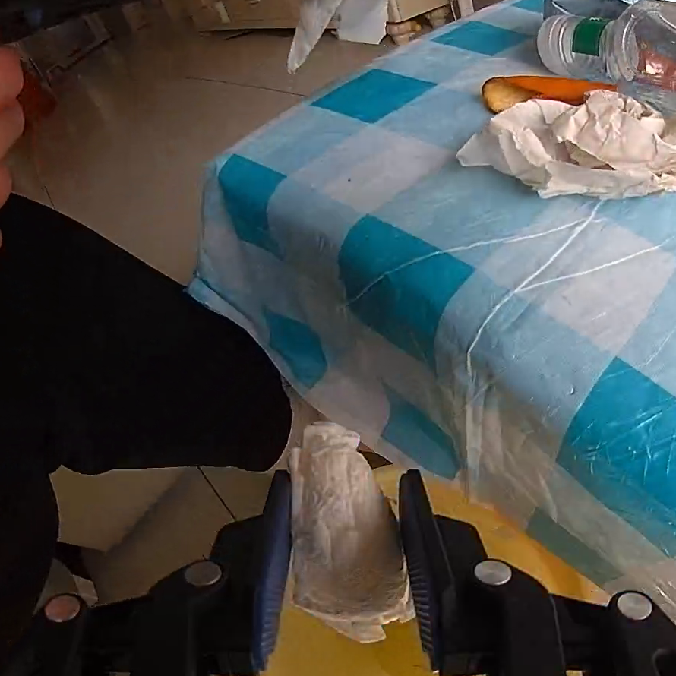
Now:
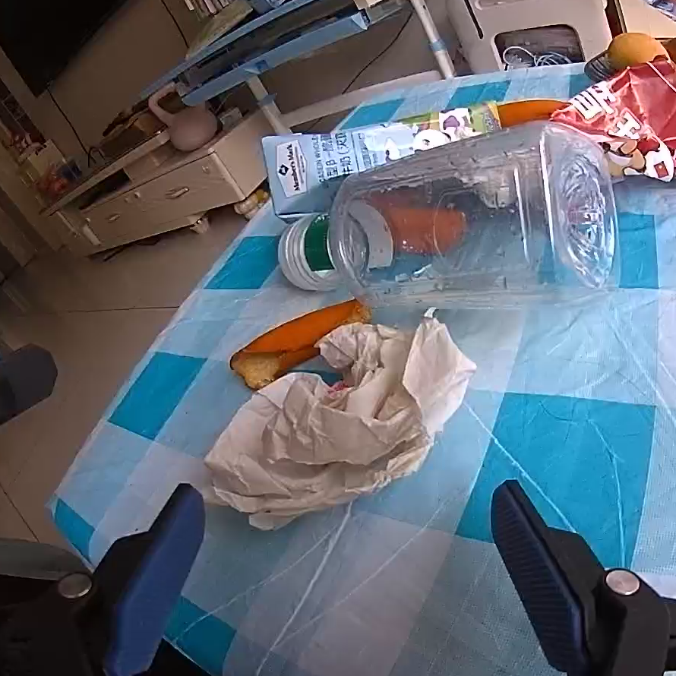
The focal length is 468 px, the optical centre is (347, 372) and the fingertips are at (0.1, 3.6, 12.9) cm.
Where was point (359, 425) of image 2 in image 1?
[650, 138]
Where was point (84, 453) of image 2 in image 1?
[271, 125]
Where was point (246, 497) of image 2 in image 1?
[518, 161]
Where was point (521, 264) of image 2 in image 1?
out of view
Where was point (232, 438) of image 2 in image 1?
[516, 116]
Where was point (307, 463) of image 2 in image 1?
[589, 153]
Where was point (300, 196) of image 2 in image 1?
out of view
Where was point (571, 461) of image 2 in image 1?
out of view
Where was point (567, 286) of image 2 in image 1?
out of view
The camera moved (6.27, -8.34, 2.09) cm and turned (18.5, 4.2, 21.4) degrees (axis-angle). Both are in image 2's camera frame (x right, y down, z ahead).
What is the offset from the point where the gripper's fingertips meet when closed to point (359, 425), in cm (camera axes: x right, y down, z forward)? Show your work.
In image 1: (650, 138)
Lens distortion: too large to triangulate
Depth ≈ 13.1 cm
Right of the camera = (x - centre x) · depth / focal length = (359 - 347) · 13.1 / 468 = 0.3 cm
Down from the camera = (y - centre y) · depth / focal length = (425 - 372) · 13.1 / 468 = 1.5 cm
Offset = (right, down, depth) - fingertips = (0.3, 1.5, 13.1) - (0.1, 3.6, 12.9) = (0.2, -2.1, 0.2) cm
Would closing now pinch that exact spot? no
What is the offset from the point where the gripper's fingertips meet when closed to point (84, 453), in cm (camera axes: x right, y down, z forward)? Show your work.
In image 1: (271, 125)
Lens distortion: too large to triangulate
Depth ≈ 24.8 cm
Right of the camera ≈ -15.9 cm
Down from the camera ≈ 4.9 cm
Offset = (right, down, depth) - fingertips = (-15.9, 4.9, 24.8) - (0.1, 3.6, 12.9) = (-16.0, 1.3, 11.9) cm
Would closing now pinch that exact spot? no
